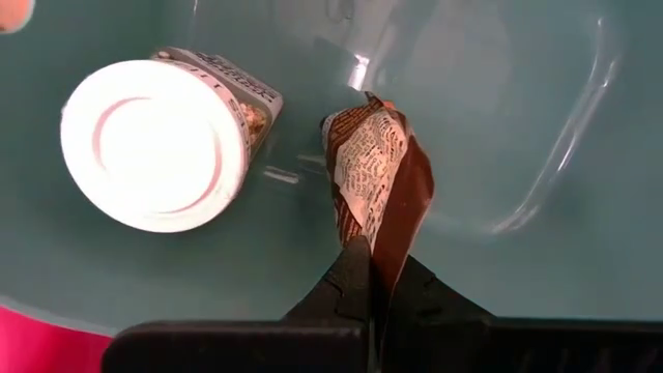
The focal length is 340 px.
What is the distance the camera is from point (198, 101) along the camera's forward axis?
0.080 meters

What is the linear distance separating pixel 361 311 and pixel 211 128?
55 mm

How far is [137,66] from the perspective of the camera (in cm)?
7.6

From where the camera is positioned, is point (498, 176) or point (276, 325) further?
point (498, 176)

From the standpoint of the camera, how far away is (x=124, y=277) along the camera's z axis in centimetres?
9.7

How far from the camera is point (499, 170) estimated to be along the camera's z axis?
0.208 metres

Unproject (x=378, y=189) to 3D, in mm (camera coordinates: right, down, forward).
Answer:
(14, 0, 103)

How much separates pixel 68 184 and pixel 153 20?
0.095m

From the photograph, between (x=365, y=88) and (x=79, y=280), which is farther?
(x=365, y=88)

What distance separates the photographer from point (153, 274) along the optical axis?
10.4 centimetres

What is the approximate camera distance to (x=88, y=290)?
3.45 inches

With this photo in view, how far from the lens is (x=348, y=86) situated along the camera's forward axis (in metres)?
0.184

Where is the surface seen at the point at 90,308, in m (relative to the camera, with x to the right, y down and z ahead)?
(-0.062, 0.030, 0.084)

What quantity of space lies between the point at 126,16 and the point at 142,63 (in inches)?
3.51

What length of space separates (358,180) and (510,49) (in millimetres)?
137

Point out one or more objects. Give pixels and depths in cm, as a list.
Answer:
- brown packet (378, 181): 10.4 cm

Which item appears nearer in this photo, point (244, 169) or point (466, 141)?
point (244, 169)

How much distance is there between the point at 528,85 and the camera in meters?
0.193
